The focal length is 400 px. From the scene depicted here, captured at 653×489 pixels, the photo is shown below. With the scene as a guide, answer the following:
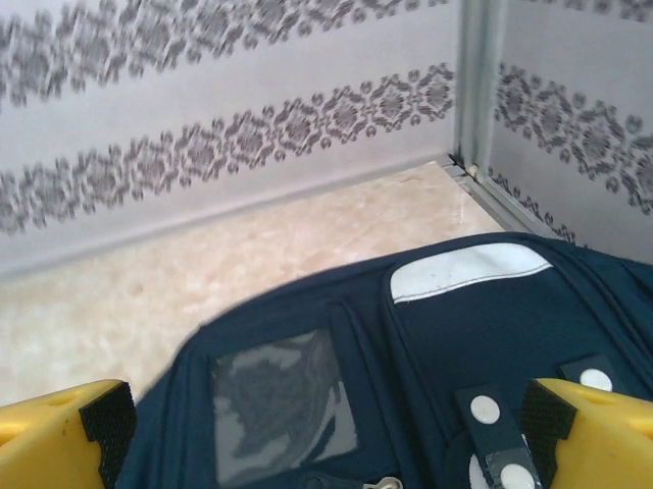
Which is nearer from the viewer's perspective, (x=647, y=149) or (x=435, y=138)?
(x=647, y=149)

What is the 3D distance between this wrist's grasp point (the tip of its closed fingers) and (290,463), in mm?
131

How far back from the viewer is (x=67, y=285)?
438 mm

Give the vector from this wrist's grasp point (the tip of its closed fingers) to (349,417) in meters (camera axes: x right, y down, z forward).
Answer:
(0.011, 0.054, 0.119)

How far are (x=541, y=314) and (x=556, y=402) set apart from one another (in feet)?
0.61

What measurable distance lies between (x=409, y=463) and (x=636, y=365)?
0.13m

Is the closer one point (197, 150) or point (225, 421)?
point (225, 421)

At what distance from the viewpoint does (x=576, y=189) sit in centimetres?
38.5

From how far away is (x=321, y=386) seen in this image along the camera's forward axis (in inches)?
8.77

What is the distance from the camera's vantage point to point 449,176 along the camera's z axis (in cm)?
47.8

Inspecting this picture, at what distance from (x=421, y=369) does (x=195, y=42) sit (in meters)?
0.38

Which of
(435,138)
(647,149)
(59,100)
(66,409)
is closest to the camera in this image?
(66,409)

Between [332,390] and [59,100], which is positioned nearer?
[332,390]

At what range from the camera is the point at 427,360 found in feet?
0.75

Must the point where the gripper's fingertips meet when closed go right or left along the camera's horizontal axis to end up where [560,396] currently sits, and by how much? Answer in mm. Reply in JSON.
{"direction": "right", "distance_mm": 46}

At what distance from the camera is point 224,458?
0.21 m

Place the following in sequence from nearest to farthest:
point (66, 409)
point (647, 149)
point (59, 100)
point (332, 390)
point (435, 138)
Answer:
point (66, 409), point (332, 390), point (647, 149), point (59, 100), point (435, 138)

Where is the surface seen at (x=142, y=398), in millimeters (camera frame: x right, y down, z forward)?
(-118, 96, 255)

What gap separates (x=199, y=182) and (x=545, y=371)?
418 millimetres

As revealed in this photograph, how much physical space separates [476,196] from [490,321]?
0.25m

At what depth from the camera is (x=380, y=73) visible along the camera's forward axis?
0.47 metres

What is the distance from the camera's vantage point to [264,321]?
27.1 centimetres

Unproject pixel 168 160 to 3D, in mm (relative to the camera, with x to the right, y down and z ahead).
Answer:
(-185, -104, 469)

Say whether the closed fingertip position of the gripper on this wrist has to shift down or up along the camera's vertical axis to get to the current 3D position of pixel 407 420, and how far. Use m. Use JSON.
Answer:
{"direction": "down", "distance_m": 0.053}

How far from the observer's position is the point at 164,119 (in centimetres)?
44.1

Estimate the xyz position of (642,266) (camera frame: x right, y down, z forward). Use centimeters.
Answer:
(20.7, 1.1, 26.0)

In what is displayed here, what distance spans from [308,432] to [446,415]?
0.07 metres
